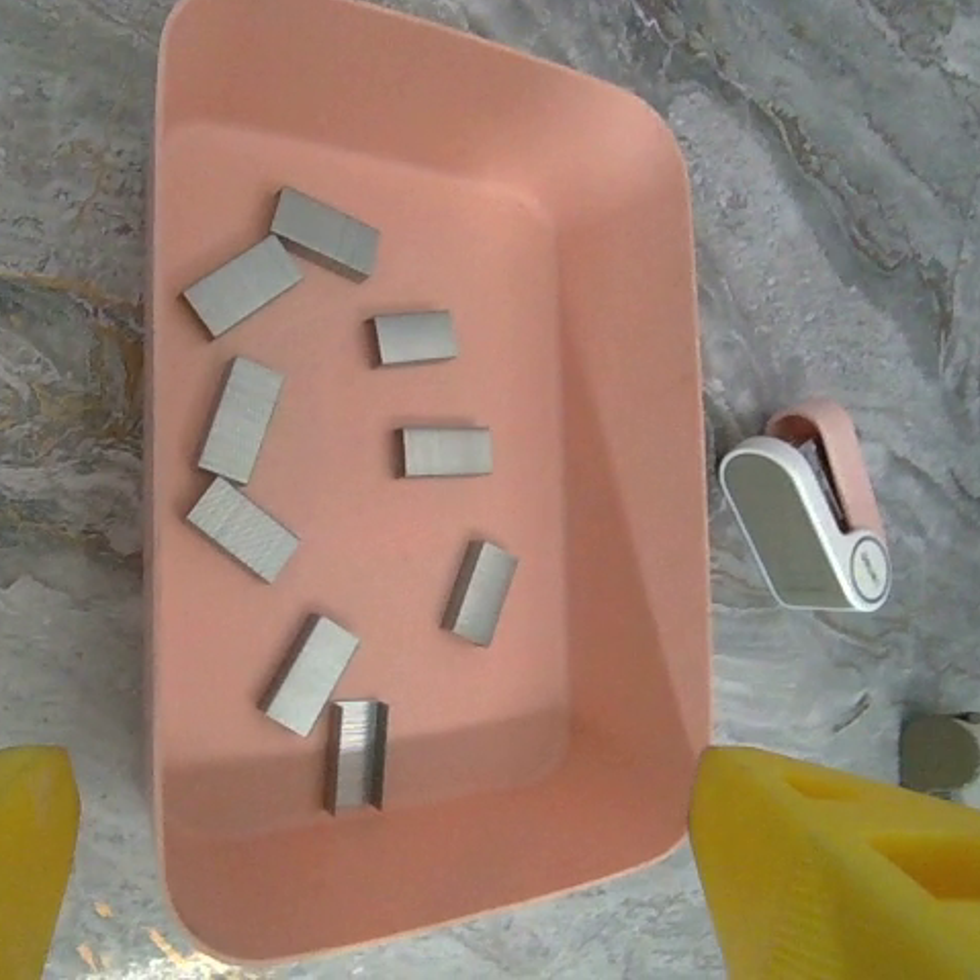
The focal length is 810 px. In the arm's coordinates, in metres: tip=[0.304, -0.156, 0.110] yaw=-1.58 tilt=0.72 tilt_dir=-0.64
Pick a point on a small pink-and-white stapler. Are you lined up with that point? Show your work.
Small pink-and-white stapler: pixel (809, 520)
Going straight down, the gripper lands at: (187, 695)
Offset right in the picture ≈ 0.181 m
Offset up in the picture ≈ 0.044 m
Picture right, in the arm's axes = (cos(yaw), sin(yaw)) = (cos(-1.58), sin(-1.58)) = (-0.009, -1.000)
Picture up, in the arm's axes = (-sin(yaw), cos(yaw)) = (1.000, -0.009)
Move = offset right × picture right + offset up × picture up = 0.181 × (-0.009, -1.000) + 0.044 × (1.000, -0.009) = (0.042, -0.181) m
Target = tip + move = (0.304, -0.156) + (0.042, -0.181) = (0.346, -0.337) m
Length of the move = √(0.042² + (-0.181)²) = 0.186 m
Lined up (within 0.02 m)? 0.186 ≥ 0.02, so no
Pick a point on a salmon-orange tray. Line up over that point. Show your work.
Salmon-orange tray: pixel (629, 408)
Going straight down, the gripper lands at: (187, 695)
Offset right in the picture ≈ 0.107 m
Offset up in the picture ≈ 0.070 m
Picture right, in the arm's axes = (cos(yaw), sin(yaw)) = (cos(-1.58), sin(-1.58)) = (-0.009, -1.000)
Picture up, in the arm's axes = (-sin(yaw), cos(yaw)) = (1.000, -0.009)
Move = offset right × picture right + offset up × picture up = 0.107 × (-0.009, -1.000) + 0.070 × (1.000, -0.009) = (0.069, -0.108) m
Target = tip + move = (0.304, -0.156) + (0.069, -0.108) = (0.373, -0.264) m
Length of the move = √(0.069² + (-0.108)²) = 0.128 m
Lined up before moving (within 0.02 m)? 0.128 ≥ 0.02, so no
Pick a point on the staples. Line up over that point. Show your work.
Staples: pixel (240, 420)
Going straight down, the gripper lands at: (187, 695)
Offset right in the picture ≈ 0.008 m
Offset up in the picture ≈ 0.061 m
Picture right, in the arm's axes = (cos(yaw), sin(yaw)) = (cos(-1.58), sin(-1.58)) = (-0.009, -1.000)
Picture up, in the arm's axes = (-sin(yaw), cos(yaw)) = (1.000, -0.009)
Move = offset right × picture right + offset up × picture up = 0.008 × (-0.009, -1.000) + 0.061 × (1.000, -0.009) = (0.061, -0.009) m
Target = tip + move = (0.304, -0.156) + (0.061, -0.009) = (0.365, -0.165) m
Length of the move = √(0.061² + (-0.009)²) = 0.062 m
Lined up before moving (within 0.02 m)? 0.062 ≥ 0.02, so no
